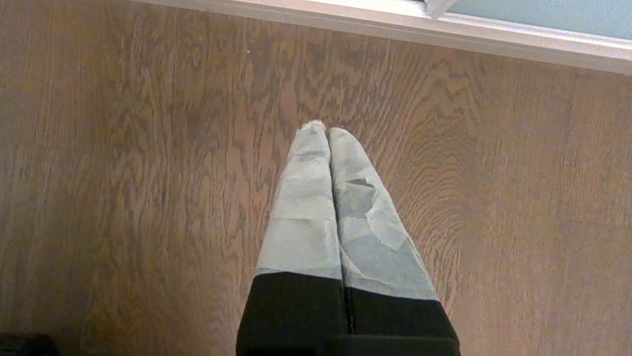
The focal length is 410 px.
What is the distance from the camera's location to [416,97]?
1.797 ft

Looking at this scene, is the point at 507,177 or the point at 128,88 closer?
the point at 128,88

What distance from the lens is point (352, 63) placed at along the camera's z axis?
0.54m

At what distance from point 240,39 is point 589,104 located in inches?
18.72

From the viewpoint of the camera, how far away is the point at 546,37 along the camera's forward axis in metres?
0.49

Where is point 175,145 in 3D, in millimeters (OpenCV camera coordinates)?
(-186, -42, 528)

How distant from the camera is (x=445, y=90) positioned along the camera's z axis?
55.1cm

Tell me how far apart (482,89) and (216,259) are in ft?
1.37

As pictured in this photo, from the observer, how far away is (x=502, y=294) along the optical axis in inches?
22.71

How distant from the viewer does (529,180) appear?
0.57 m

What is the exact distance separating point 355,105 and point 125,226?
13.50 inches

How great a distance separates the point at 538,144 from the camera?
0.57 metres

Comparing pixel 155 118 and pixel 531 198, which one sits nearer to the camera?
pixel 155 118

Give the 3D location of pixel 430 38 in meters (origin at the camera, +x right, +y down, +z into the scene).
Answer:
(0.147, -0.180, 0.532)

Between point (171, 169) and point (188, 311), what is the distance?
0.19 m

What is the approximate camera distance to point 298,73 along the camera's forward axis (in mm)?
535

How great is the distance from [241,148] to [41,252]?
11.77 inches

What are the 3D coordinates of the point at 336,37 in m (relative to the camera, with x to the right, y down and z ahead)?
(0.026, -0.185, 0.536)

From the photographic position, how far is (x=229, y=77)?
0.53 m

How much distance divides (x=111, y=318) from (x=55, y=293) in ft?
0.27
